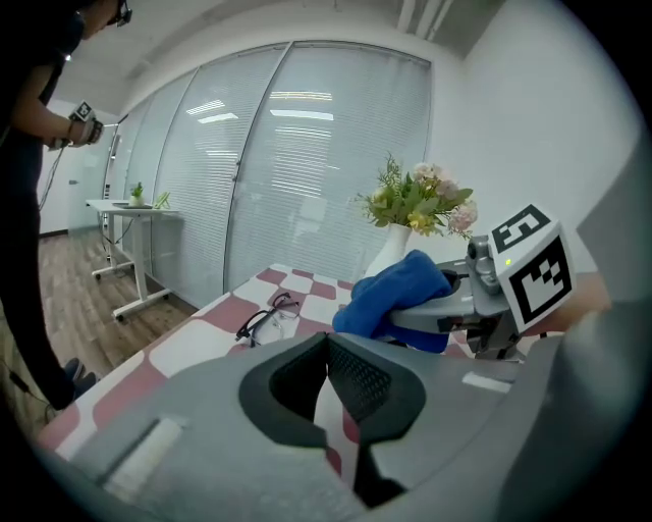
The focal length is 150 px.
(1) quick q: pixel (312, 170) farther from cam than pixel (463, 292)?
Solution: yes
(2) distance camera pixel (315, 261)
Solution: 878mm
(3) need distance pixel (235, 166) to pixel (312, 170)
Solution: 503mm
(4) From where this photo was taken, how far away is pixel (235, 166)?
Solution: 806mm
(5) Could you work out the distance between pixel (347, 253) and pixel (317, 238)?
Solution: 190mm
